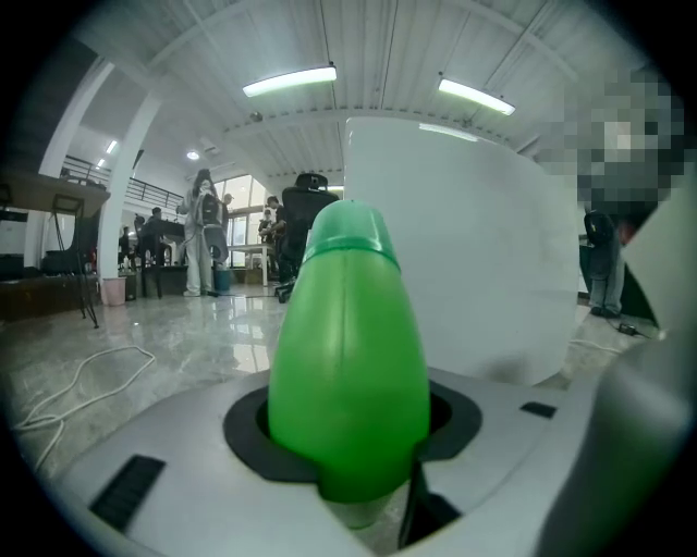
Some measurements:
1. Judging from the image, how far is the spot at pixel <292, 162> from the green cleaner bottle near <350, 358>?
Approx. 462.2 centimetres
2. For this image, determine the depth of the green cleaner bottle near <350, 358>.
Approx. 6.1 centimetres
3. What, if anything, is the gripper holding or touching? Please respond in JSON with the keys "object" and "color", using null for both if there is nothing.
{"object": "bottle", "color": "green"}
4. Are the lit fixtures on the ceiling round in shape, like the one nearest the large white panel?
No, the lit fixture nearest the large white panel is long and narrow rather than round.
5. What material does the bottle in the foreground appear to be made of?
The bottle appears to be made of plastic.
